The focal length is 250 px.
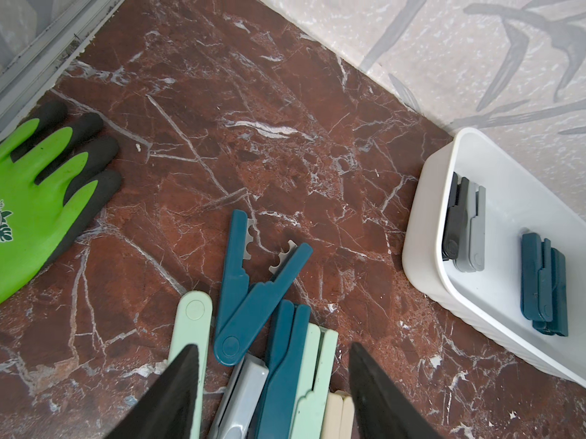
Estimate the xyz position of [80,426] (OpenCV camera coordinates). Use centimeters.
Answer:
(-17.4, 15.8, 18.7)

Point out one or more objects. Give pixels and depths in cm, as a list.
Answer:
- loose pruning pliers (257, 288): 24.6 cm
- storage box (421, 236): 33.2 cm

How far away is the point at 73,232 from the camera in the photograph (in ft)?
0.662

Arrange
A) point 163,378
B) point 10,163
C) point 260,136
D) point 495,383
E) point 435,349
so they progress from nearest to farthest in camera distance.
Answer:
1. point 163,378
2. point 10,163
3. point 260,136
4. point 435,349
5. point 495,383

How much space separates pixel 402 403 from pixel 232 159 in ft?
0.896

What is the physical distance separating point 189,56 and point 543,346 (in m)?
0.686

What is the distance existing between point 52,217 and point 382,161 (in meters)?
0.408

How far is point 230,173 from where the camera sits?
289mm

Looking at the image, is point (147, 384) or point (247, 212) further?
point (247, 212)

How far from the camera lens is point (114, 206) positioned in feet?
0.756

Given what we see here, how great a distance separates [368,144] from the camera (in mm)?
394

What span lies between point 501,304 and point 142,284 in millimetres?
527

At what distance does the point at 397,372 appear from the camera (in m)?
0.323

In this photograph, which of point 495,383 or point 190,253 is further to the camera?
point 495,383

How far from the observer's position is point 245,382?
0.214 meters

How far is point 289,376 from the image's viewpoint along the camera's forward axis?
0.787 feet

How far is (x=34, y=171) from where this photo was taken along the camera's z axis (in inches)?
7.58

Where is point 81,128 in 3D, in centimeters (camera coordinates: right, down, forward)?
(-19.8, -7.9, 21.2)
